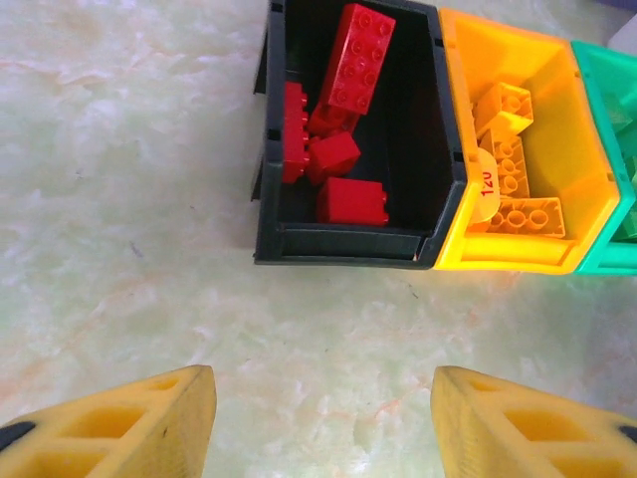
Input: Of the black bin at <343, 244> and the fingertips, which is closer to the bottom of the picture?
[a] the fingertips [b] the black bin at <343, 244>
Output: a
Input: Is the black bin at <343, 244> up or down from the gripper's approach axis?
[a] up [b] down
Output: b
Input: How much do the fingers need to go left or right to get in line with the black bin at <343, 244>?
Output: right: 1.2 centimeters
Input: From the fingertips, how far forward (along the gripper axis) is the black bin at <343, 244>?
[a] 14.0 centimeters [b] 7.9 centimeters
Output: a
